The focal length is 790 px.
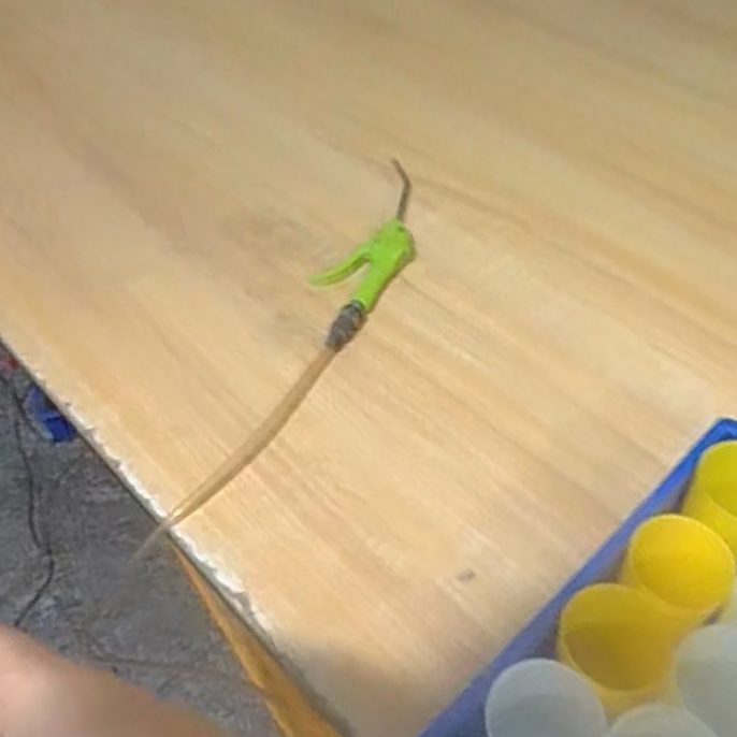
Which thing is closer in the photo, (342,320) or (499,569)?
(499,569)

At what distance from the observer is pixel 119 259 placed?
2.938 ft

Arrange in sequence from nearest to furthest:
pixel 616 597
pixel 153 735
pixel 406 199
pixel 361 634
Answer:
pixel 153 735
pixel 616 597
pixel 361 634
pixel 406 199

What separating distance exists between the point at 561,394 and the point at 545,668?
30.7 centimetres

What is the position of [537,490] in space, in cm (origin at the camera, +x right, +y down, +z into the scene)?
(14.0, 10.1, 65.1)

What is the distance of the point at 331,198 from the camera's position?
3.040 feet

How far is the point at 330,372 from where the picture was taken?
717mm

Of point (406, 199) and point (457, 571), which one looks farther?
point (406, 199)

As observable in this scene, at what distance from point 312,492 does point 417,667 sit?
163 millimetres

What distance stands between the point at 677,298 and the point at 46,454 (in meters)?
1.262

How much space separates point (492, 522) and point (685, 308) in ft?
0.981

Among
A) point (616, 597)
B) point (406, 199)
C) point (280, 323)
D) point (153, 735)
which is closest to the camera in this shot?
point (153, 735)

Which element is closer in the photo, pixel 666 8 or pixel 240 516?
pixel 240 516

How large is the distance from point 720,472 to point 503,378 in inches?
9.04

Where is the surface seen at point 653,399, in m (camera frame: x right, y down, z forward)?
(0.252, 0.027, 0.697)

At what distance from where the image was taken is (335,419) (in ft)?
2.273

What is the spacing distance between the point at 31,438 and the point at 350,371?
1051 millimetres

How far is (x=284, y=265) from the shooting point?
0.810 meters

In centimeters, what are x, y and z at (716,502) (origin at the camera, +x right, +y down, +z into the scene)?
(23.3, 9.0, 52.9)

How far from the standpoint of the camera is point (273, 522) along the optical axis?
63.3cm

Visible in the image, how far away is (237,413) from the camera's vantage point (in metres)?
0.700

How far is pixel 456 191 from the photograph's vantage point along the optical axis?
2.892ft

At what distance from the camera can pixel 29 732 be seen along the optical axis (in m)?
0.234
